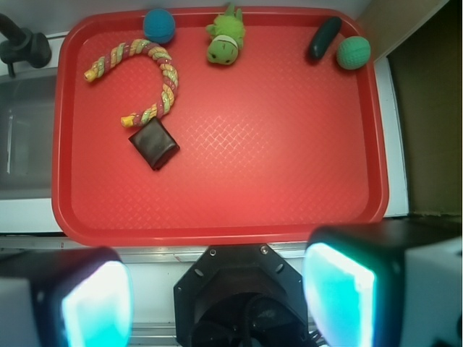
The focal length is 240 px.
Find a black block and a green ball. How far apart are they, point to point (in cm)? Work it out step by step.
Black block: pixel (153, 143), depth: about 28.5 cm
Green ball: pixel (354, 53), depth: about 28.3 cm
Offset across the image: about 27.1 cm
Depth offset = 28.5 - 28.3 = 0.2 cm
Straight-line distance = sqrt(offset across the image^2 + depth offset^2) = sqrt(27.1^2 + 0.2^2) = 27.1 cm
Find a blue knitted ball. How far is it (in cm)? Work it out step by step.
Position in the image: (160, 26)
Edges: (143, 26), (175, 26)
Size in the image = 175 - 143 = 32 px
Physical size: about 4.0 cm
Distance = focal length * physical size / size in the image = 240 * 4.0 / 32 = 30.0 cm
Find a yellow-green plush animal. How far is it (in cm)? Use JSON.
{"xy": [224, 44], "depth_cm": 28.4}
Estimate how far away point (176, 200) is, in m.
0.295
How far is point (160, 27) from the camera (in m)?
0.282
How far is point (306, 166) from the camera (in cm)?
30.2
